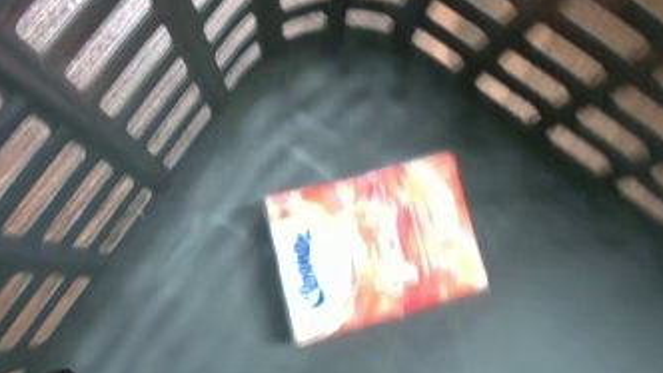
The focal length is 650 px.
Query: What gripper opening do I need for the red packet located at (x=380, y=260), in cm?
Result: 7 centimeters
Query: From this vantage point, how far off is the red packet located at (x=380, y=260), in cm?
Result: 24 centimeters
